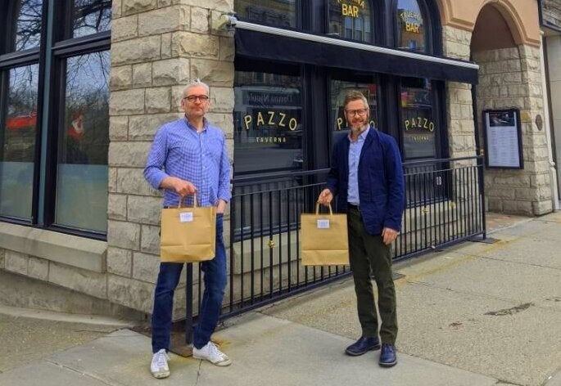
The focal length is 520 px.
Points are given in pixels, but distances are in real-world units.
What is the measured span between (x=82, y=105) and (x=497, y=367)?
475 centimetres

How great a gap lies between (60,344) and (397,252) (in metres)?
4.04

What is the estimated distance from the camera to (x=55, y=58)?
586 centimetres

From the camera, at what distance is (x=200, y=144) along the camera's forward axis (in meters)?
3.54

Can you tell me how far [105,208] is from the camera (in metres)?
5.32

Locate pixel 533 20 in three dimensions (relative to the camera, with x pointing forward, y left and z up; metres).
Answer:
(10.07, -4.91, 3.36)

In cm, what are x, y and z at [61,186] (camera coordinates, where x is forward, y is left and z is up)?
(584, 247, 7)

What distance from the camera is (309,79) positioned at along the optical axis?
598cm

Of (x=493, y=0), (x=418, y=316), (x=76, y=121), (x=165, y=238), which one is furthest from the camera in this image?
(x=493, y=0)

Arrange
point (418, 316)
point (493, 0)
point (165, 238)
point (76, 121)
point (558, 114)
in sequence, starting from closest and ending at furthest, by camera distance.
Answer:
point (165, 238), point (418, 316), point (76, 121), point (493, 0), point (558, 114)

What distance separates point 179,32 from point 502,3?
7123mm

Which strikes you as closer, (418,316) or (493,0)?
(418,316)

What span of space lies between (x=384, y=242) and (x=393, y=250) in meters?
3.06

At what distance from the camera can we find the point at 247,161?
5.41 m

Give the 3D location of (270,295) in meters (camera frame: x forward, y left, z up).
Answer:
(4.91, 0.09, -0.97)

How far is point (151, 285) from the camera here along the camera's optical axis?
4535 mm

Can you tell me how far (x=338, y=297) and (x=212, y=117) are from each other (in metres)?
2.16

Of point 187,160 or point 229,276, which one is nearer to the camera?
point 187,160

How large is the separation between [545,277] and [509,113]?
4.94 meters

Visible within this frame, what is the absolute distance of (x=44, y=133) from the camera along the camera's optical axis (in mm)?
5918

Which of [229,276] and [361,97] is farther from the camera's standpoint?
[229,276]

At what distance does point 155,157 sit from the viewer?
11.4 feet

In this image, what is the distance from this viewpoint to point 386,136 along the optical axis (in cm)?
365
